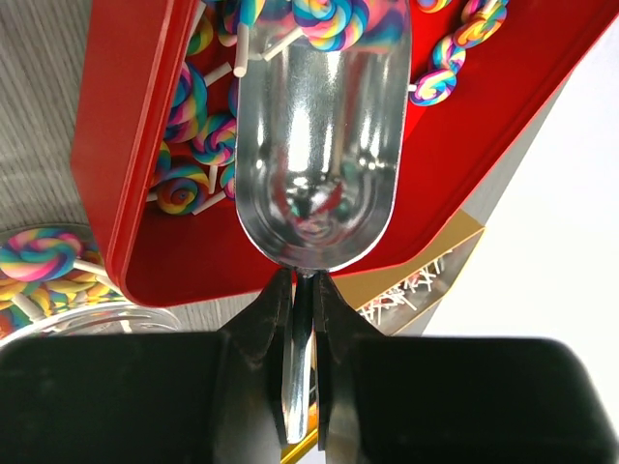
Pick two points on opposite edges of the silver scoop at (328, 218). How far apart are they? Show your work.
True size ≈ 5.4 cm
Edge pixels: (237, 208), (386, 225)
Apparent size = sqrt((386 - 237)^2 + (225 - 208)^2) = 150 px
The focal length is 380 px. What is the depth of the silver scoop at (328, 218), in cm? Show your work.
Depth = focal length * true size / apparent size = 380 * 5.4 / 150 = 13.7 cm
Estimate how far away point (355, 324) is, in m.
0.09
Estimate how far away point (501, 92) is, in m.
0.21
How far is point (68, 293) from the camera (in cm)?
14.6
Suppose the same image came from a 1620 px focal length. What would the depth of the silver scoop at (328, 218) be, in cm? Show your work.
Depth = focal length * true size / apparent size = 1620 * 5.4 / 150 = 58.3 cm
